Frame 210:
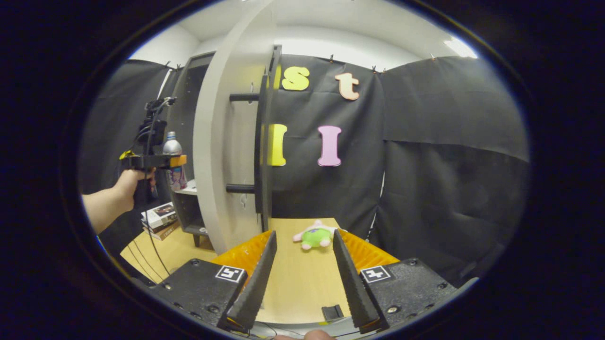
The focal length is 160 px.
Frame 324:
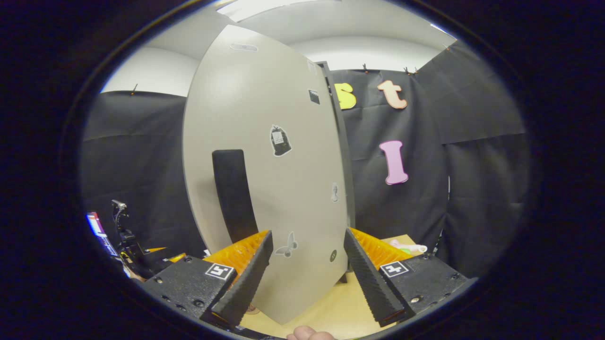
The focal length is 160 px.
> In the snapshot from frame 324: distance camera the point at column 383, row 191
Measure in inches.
31.1 inches
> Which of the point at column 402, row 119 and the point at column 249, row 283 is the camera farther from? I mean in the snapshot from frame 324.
the point at column 402, row 119
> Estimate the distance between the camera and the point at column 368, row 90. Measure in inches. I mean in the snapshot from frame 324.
33.1 inches
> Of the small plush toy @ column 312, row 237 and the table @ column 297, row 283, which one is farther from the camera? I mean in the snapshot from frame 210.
the small plush toy
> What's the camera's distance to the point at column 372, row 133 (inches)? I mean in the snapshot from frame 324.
32.6 inches
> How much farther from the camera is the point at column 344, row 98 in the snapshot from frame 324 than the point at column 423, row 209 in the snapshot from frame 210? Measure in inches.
8.8 inches
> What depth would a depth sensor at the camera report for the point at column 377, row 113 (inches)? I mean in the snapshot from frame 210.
37.5 inches
